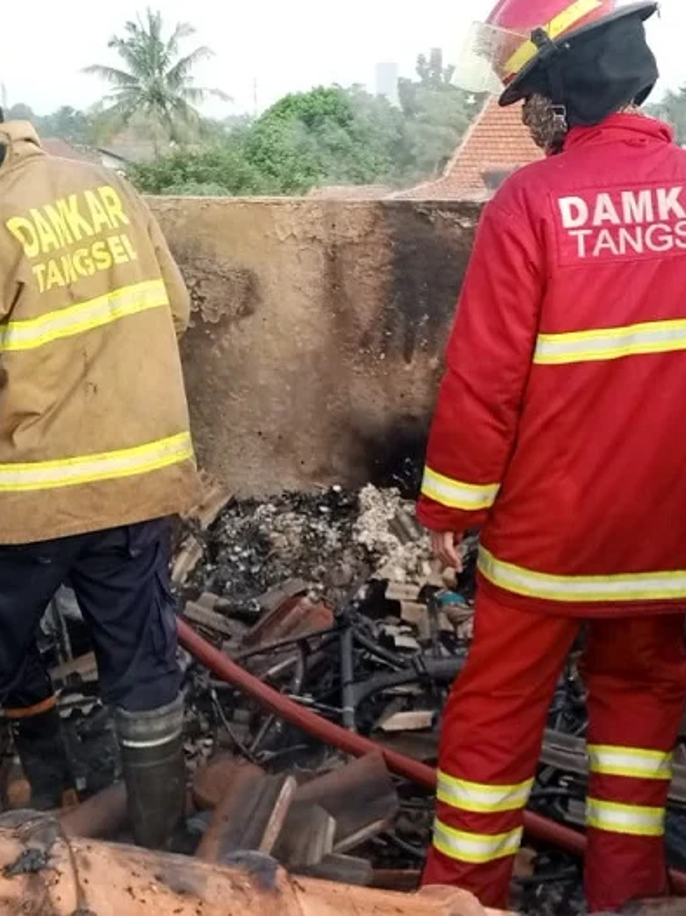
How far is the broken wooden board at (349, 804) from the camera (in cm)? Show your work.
Opposite edges: (294, 801), (382, 759)
Actual size ≈ 28.9 cm
Size in pixels = sqrt((382 - 294)^2 + (801 - 759)^2) = 98 px
Focal length ≈ 1180 px
Depth = focal length * actual size / size in pixels = 1180 * 28.9 / 98 = 348.0 cm
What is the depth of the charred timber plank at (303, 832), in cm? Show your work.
Opposite edges: (320, 805), (294, 870)
Actual size ≈ 19.1 cm
Size in pixels = sqrt((320 - 294)^2 + (870 - 805)^2) = 70 px
Depth = focal length * actual size / size in pixels = 1180 * 19.1 / 70 = 322.0 cm
